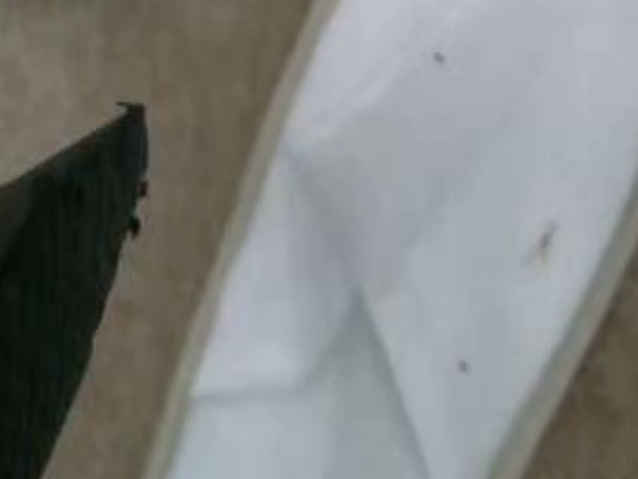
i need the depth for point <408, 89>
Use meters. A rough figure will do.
0.19 meters.

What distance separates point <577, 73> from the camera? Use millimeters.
185 millimeters.

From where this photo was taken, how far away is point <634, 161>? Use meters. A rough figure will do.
0.19 meters.

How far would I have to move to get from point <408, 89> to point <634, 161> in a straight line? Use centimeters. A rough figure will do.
6 centimeters.

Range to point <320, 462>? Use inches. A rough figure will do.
7 inches.

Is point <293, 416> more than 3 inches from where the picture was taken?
Yes.

